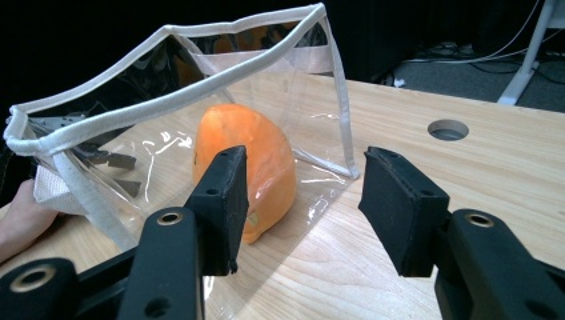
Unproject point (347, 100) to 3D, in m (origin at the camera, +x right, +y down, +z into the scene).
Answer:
(0.066, -0.059, 0.292)

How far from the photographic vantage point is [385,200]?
9.0 cm

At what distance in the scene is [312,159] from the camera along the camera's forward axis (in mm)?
400

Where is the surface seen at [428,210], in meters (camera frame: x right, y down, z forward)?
(0.037, 0.013, 0.074)

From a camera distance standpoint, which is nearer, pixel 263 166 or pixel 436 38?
pixel 263 166

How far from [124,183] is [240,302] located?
25.8 centimetres

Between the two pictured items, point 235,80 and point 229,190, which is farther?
point 235,80

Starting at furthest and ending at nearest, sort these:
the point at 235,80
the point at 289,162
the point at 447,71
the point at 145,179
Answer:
1. the point at 447,71
2. the point at 145,179
3. the point at 289,162
4. the point at 235,80

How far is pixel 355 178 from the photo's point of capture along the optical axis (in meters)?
0.360

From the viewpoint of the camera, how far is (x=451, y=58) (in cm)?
174.3

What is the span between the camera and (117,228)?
17.7cm

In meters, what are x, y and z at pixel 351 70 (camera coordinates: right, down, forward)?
(0.384, -0.497, 1.604)

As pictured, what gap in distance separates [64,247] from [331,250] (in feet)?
1.161

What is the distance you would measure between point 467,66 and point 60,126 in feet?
6.314

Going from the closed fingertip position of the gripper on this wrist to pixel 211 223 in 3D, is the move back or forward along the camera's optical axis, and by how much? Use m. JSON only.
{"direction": "back", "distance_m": 0.036}

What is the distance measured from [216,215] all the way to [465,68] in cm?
195.8

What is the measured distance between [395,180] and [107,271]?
7.7cm

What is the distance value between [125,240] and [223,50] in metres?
0.227

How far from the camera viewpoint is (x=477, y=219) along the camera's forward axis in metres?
0.069

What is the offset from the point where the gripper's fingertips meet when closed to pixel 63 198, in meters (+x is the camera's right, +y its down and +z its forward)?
(-0.164, 0.021, 0.092)

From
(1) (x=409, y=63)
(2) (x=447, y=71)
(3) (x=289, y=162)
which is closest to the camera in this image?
(3) (x=289, y=162)

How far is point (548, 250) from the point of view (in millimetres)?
251

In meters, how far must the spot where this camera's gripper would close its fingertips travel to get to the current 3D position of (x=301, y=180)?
0.271

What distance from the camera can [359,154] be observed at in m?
0.396

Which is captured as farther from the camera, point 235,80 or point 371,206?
point 235,80

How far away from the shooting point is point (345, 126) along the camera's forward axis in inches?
11.98

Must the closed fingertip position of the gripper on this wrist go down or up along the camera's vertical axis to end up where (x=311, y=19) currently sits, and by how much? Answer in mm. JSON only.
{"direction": "up", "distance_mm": 116}
